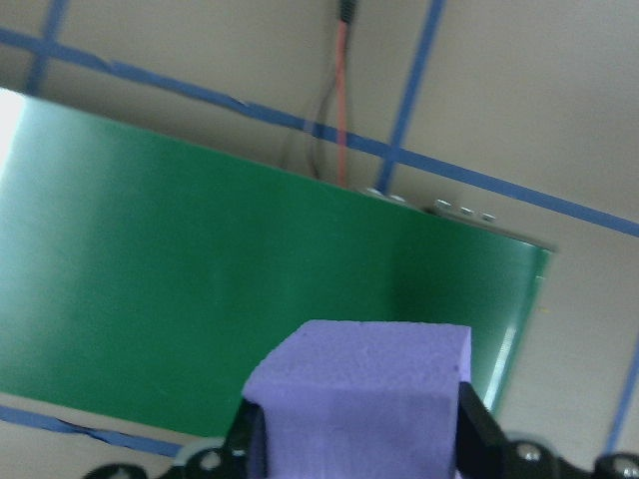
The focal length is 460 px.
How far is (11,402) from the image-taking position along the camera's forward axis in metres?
0.300

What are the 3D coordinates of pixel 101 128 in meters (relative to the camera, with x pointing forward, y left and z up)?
(0.231, 0.111, 0.055)

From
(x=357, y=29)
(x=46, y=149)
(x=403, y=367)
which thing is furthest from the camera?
(x=357, y=29)

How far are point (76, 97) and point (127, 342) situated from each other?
0.537 ft

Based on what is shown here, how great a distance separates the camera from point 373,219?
0.248 metres

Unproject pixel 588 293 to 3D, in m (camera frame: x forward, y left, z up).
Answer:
(0.348, -0.200, -0.042)

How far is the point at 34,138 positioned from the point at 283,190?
125 mm

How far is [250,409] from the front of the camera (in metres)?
0.136

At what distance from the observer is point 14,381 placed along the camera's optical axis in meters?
0.230

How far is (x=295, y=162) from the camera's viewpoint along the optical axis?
0.313m

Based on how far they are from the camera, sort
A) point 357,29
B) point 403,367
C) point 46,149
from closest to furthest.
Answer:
point 403,367 → point 46,149 → point 357,29

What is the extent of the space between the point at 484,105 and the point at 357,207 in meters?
0.150

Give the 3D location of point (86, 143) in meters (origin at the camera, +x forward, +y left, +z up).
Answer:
(0.231, 0.119, 0.048)

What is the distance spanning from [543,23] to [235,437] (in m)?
0.344

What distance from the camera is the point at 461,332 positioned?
0.166 metres

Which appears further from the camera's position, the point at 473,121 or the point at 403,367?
the point at 473,121

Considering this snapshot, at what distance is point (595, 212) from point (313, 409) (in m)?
0.302

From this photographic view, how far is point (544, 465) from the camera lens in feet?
0.343

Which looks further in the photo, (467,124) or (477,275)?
(467,124)

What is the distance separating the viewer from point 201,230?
9.43 inches

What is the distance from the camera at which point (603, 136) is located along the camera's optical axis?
0.342 metres

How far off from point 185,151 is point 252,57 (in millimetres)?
103

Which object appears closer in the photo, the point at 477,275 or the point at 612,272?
the point at 477,275
